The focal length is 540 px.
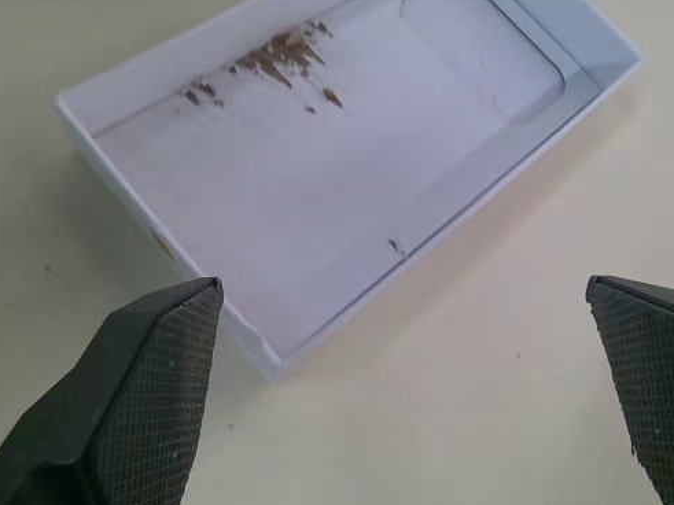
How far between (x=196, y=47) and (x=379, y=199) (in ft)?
0.293

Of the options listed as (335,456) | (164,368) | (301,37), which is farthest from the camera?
(301,37)

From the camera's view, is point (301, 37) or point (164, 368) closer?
point (164, 368)

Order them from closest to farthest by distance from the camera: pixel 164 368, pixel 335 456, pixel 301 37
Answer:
pixel 164 368
pixel 335 456
pixel 301 37

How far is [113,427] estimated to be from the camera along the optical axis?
0.061m

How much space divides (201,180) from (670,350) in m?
0.162

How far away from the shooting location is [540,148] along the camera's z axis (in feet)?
0.717

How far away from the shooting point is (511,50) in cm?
26.2

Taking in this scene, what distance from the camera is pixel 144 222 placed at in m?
0.180

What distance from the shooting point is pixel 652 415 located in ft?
0.260

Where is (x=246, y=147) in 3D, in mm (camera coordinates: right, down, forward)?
(-34, -40, 209)

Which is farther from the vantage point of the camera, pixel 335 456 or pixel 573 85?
pixel 573 85

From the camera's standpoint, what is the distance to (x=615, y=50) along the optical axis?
249 mm

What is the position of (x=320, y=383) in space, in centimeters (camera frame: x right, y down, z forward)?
(-0.5, 4.3, 17.9)

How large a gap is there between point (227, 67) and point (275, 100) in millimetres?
24

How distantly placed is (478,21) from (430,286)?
146mm

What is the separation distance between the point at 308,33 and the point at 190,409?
7.69 inches

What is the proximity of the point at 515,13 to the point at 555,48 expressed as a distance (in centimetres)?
2.7

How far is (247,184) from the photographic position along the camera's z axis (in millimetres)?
203

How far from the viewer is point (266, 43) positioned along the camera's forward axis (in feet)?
0.755

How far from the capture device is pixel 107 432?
0.060 meters

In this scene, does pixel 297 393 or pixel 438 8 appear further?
pixel 438 8

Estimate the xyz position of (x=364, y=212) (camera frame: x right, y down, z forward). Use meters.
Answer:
(0.011, -0.016, 0.210)
